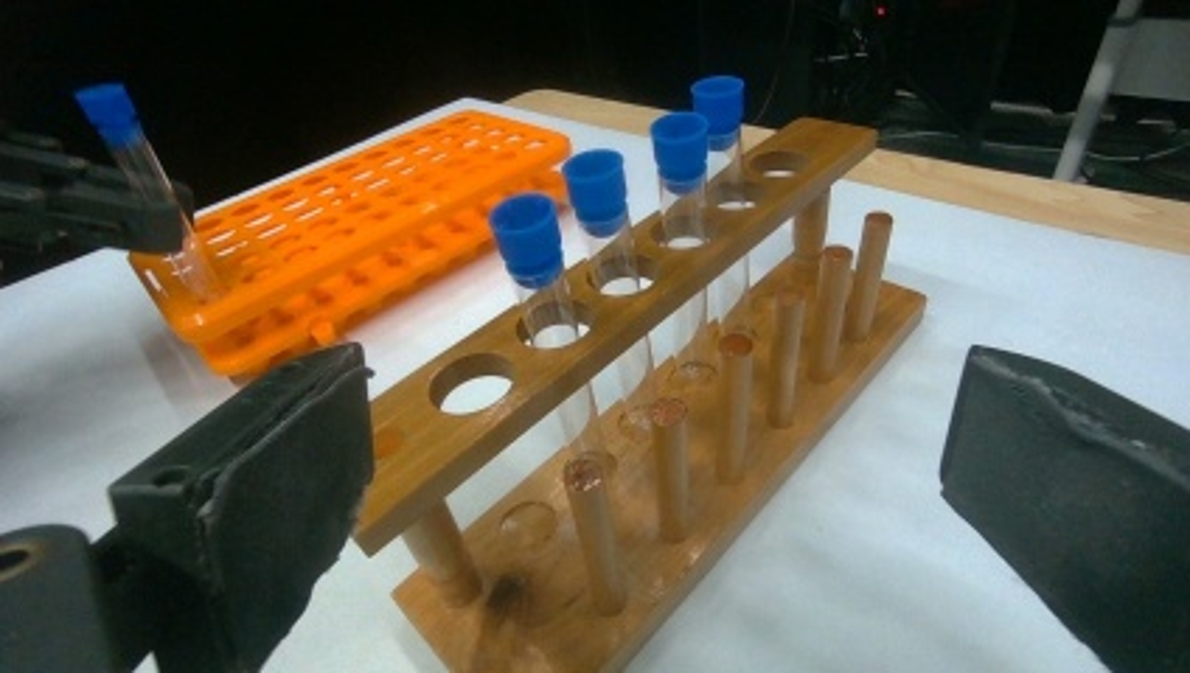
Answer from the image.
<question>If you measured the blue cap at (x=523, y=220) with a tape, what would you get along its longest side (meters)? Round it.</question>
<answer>0.02 meters</answer>
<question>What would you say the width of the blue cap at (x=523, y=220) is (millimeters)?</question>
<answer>14 millimeters</answer>
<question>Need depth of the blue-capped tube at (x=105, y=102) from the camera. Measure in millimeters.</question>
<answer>225 millimeters</answer>
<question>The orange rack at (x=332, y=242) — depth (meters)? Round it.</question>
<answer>0.32 meters</answer>
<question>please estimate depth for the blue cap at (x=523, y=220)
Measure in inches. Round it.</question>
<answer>6 inches</answer>
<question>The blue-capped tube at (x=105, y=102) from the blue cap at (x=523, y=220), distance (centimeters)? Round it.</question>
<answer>19 centimeters</answer>
